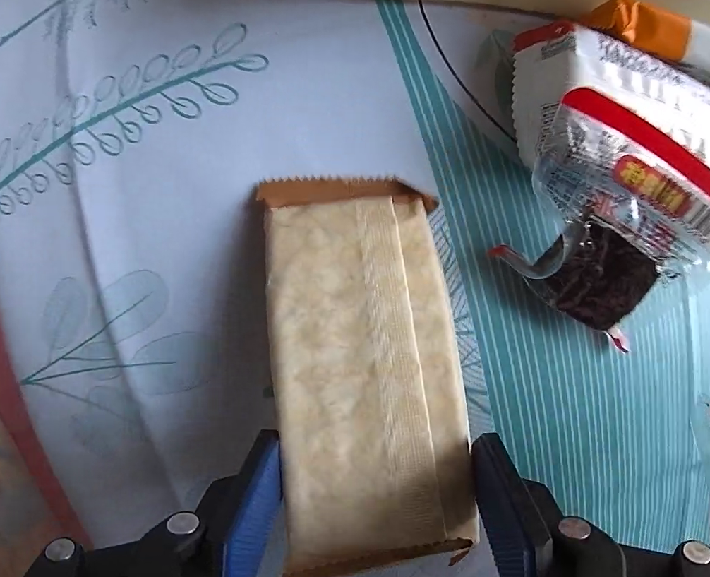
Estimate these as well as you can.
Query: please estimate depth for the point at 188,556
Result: Approx. 6.6 cm.
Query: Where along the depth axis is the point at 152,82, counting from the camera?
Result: Approx. 15.0 cm.
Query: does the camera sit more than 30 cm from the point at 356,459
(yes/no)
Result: No.
